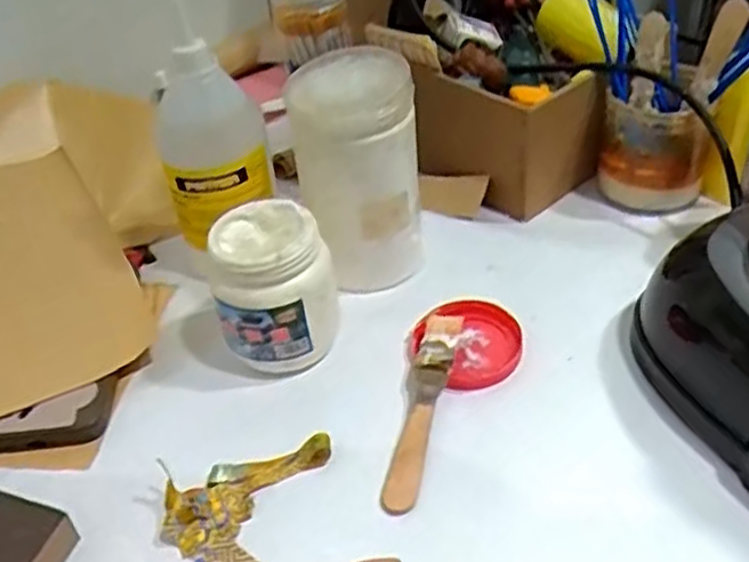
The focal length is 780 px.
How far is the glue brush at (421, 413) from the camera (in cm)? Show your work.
Edges: (445, 316), (391, 514)
True size across the line of sight ≈ 12.4 cm
Size in pixels = √((445 − 391)² + (514 − 316)²) = 205 px
Depth = focal length × true size / size in pixels = 780 × 12.4 / 205 = 47.2 cm
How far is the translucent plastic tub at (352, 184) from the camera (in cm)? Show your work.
Edges: (340, 48), (383, 290)
True size across the line of sight ≈ 17.2 cm
Size in pixels = √((383 − 340)² + (290 − 48)²) = 246 px
Depth = focal length × true size / size in pixels = 780 × 17.2 / 246 = 54.5 cm
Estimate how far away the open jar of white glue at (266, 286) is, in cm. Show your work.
Edges: (272, 198), (272, 374)
True size across the line of sight ≈ 11.4 cm
Size in pixels = 374 − 198 = 176 px
Depth = focal length × true size / size in pixels = 780 × 11.4 / 176 = 50.5 cm
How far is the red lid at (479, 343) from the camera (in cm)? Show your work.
Edges: (407, 345), (523, 345)
True size across the line of sight ≈ 7.6 cm
Size in pixels = 523 − 407 = 116 px
Depth = focal length × true size / size in pixels = 780 × 7.6 / 116 = 51.1 cm
